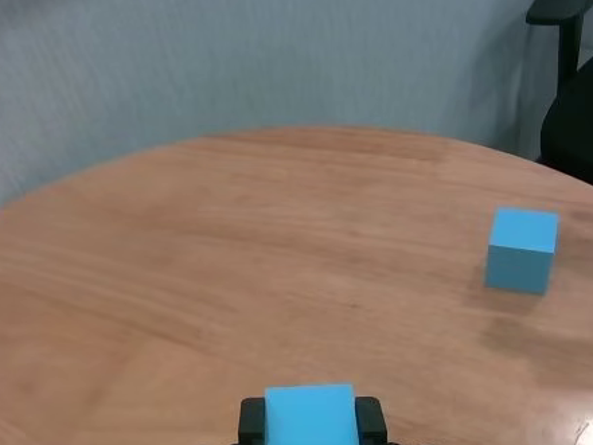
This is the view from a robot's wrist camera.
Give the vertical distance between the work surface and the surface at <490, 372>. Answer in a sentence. Its height is 0.0 in.
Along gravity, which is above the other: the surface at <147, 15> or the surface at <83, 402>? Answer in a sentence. It's the surface at <147, 15>.
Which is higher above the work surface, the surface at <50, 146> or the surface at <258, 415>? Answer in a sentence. The surface at <258, 415> is higher.
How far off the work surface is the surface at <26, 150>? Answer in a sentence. It's 1.0 in up.
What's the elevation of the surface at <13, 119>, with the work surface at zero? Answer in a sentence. It's 2.1 in up.
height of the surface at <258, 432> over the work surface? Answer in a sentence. It's 3.0 in up.
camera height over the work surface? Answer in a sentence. The camera is at 8.6 in.
